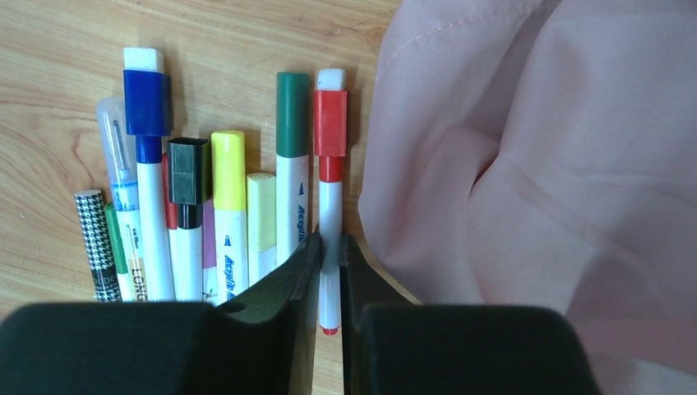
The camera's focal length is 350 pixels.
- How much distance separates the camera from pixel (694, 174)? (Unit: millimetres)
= 101
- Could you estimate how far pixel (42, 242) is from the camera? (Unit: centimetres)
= 16.6
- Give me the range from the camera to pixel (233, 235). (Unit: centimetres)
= 14.1
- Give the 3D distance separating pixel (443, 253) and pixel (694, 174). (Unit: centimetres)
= 7.6
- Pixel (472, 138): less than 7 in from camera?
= yes
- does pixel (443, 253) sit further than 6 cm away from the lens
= yes
